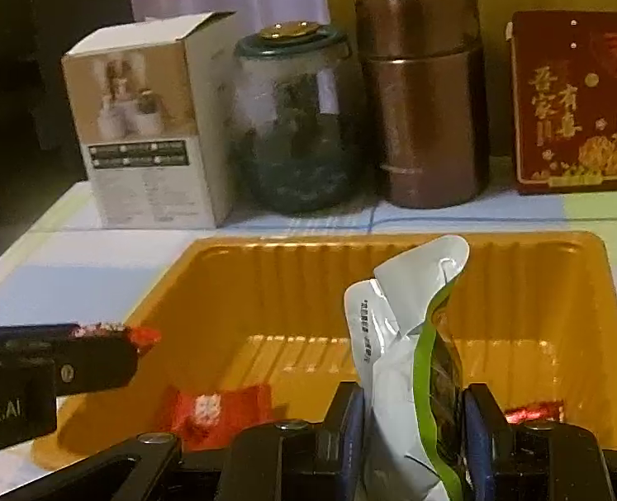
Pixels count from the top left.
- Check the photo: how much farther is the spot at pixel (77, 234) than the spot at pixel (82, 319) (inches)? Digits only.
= 5.5
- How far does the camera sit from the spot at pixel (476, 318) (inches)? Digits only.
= 14.7
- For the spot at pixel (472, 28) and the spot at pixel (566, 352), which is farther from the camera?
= spot at pixel (472, 28)
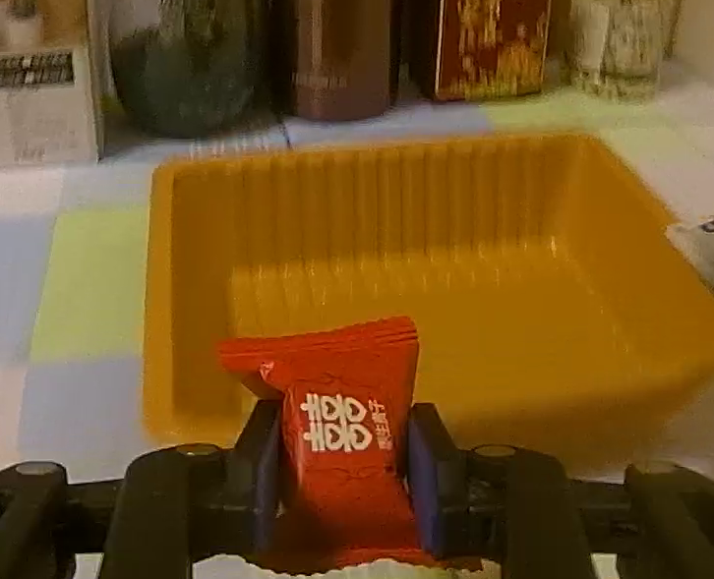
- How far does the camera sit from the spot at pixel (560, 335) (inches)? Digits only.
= 15.5
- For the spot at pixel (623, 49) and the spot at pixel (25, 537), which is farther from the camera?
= spot at pixel (623, 49)
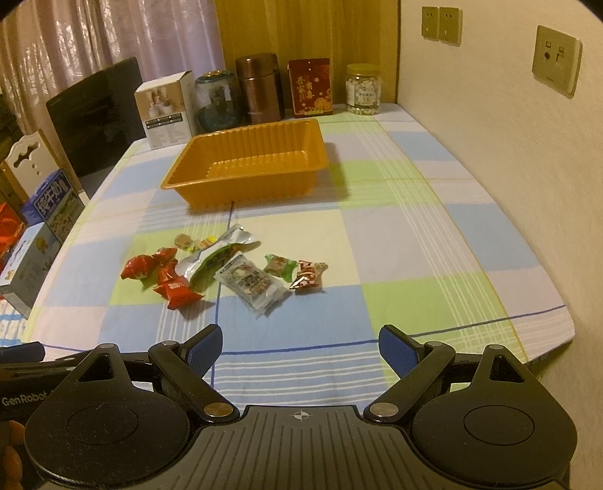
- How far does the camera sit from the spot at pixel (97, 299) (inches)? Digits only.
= 13.4
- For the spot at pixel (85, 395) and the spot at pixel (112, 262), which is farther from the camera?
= spot at pixel (112, 262)
